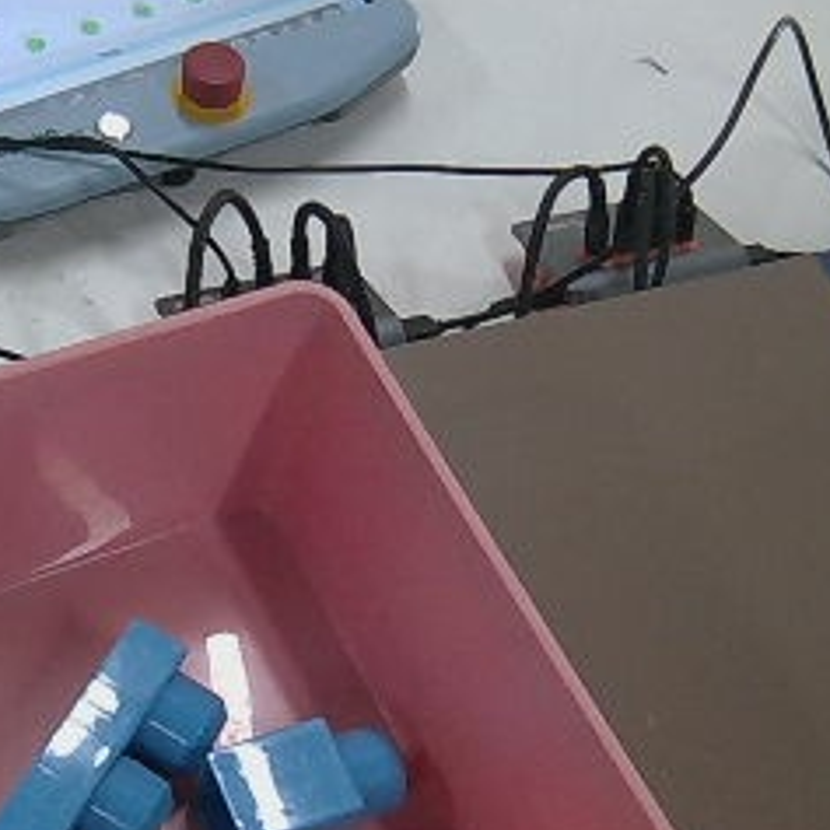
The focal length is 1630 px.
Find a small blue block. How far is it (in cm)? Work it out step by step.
Pixel: (285, 800)
Endpoints: (203, 827), (402, 760)
Size in pixels = √((402 − 203)² + (827 − 760)²) = 210 px
Real size ≈ 6.1 cm
Distance = focal length × real size ÷ size in pixels = 1630 × 6.1 ÷ 210 = 47.3 cm
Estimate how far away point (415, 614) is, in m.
0.476
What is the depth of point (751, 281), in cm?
63.9
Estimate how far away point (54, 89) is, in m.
0.739
